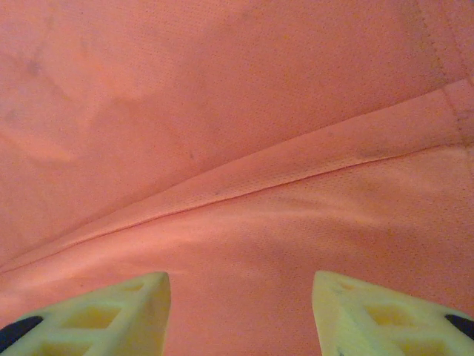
left-right and up-down from the tool axis to the orange cloth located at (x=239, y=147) - 1 mm left and 22 mm up
the orange cloth offset from fingertips along pointing direction - 67 mm
